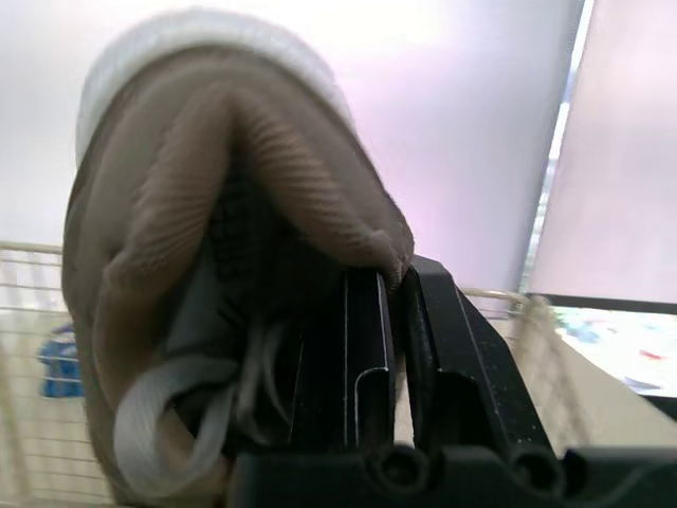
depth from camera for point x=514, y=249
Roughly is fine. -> 762 millimetres
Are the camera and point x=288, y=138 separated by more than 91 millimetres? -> no
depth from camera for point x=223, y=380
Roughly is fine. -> 81 millimetres
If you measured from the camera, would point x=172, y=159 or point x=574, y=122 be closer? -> point x=172, y=159
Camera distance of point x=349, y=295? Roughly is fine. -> 71 millimetres
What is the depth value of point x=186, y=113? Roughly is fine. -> 61 millimetres
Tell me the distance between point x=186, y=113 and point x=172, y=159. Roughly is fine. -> 7 millimetres
